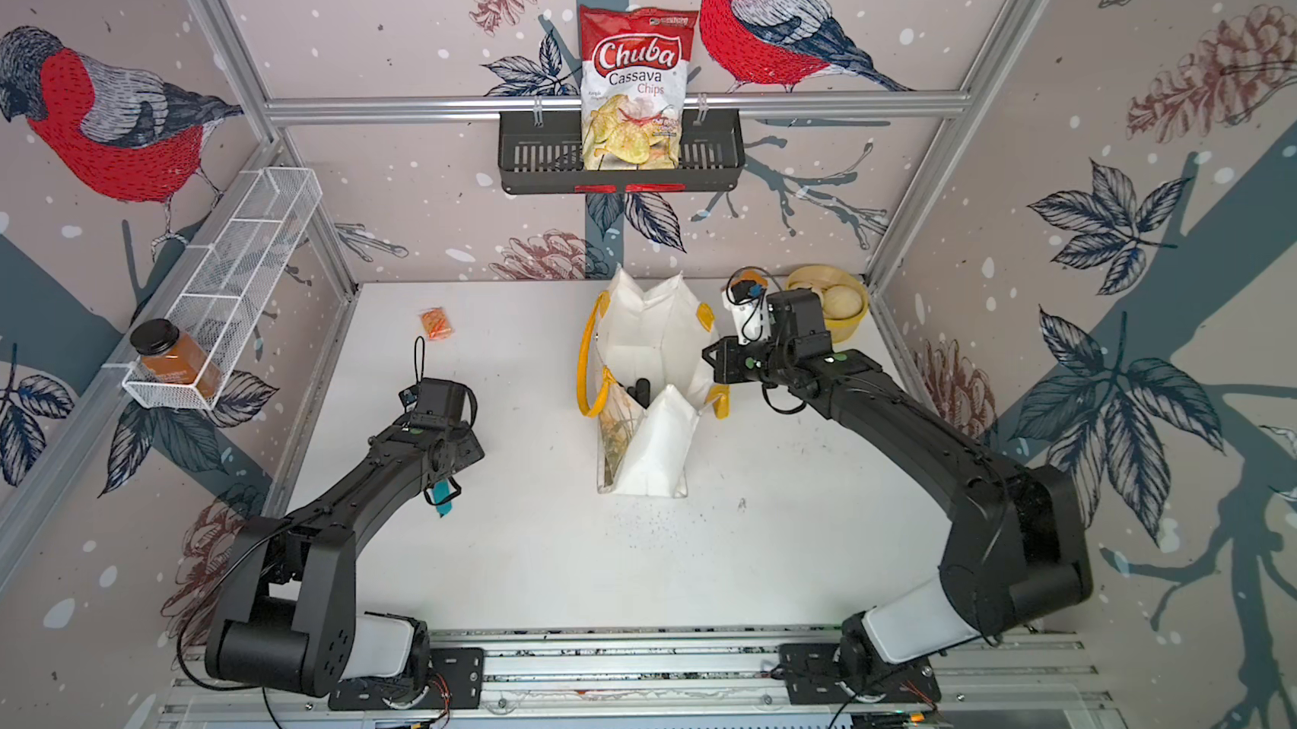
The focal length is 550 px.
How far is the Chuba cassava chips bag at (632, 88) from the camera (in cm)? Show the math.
True span ≈ 16.5 cm
Endpoints: (580, 88), (684, 88)
Span in pixels = 684 - 580 = 104 px
Distance = focal length · true span / span in pixels = 550 · 16.5 / 104 = 87.3 cm
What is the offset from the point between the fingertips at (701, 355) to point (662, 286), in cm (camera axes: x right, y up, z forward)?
-5.8, 11.3, 2.8
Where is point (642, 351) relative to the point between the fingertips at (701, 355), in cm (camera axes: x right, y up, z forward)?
-7.3, -0.3, 21.0
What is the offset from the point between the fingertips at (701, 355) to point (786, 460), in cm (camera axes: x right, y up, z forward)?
16.2, -18.5, 7.2
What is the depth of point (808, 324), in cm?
67.9
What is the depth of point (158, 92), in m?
0.75
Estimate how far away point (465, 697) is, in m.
0.73
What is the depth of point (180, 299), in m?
0.72
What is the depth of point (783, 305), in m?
0.69
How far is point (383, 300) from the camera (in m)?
1.24
